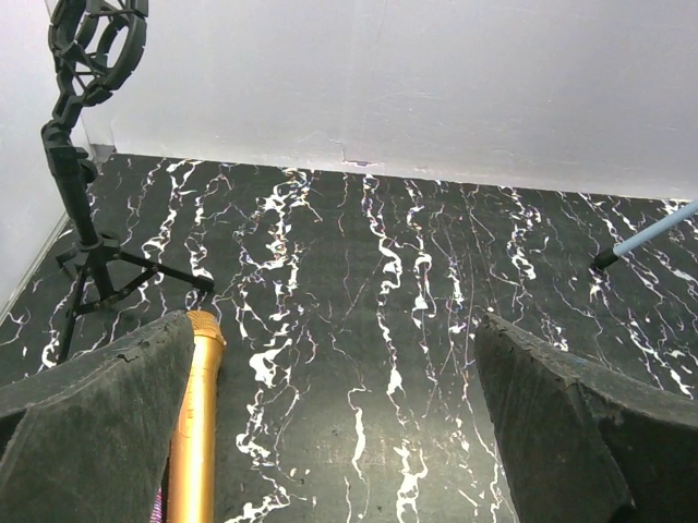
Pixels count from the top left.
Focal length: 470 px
- Estimate how far from the lens point (445, 398) is. (Unit: millimeters) Digits only.
= 443
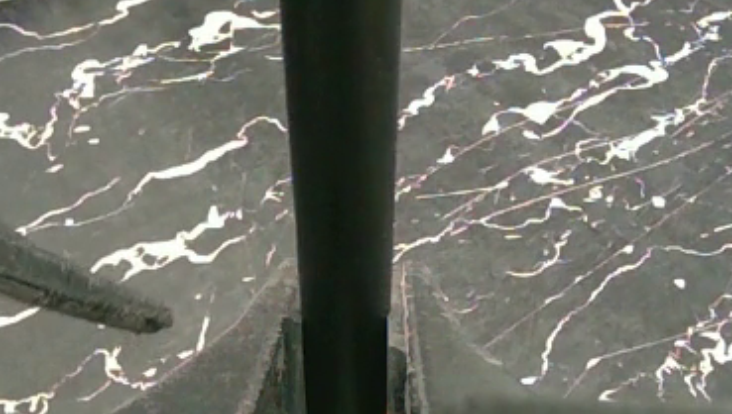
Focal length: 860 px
- Estimate how far from the lens point (721, 103) is. (Unit: millimeters) Digits only.
= 454
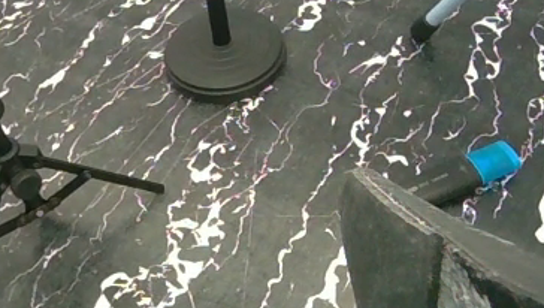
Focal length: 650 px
- Estimate how far from the lens point (99, 87) is. (Unit: millimeters) Digits only.
= 586
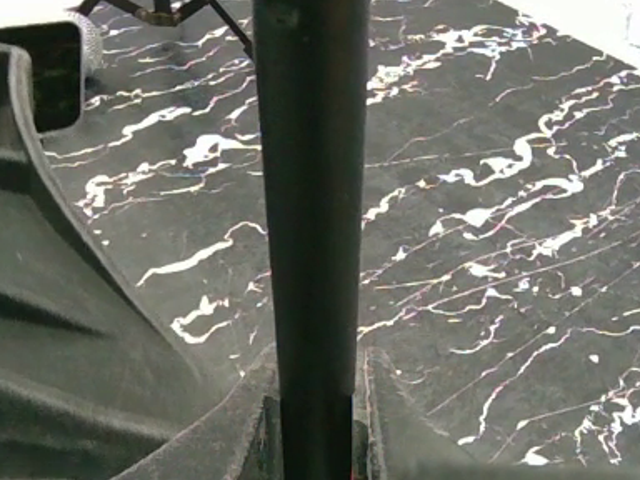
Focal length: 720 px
- Estimate how far from the lens point (325, 312) is. (Unit: millimeters) Digits only.
= 96
